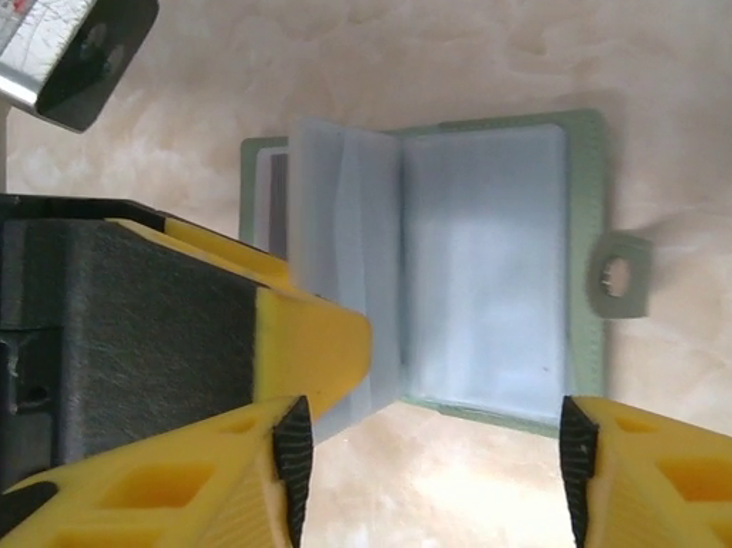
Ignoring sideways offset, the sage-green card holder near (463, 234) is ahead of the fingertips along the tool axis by 0.10 meters.
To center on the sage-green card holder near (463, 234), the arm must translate right.
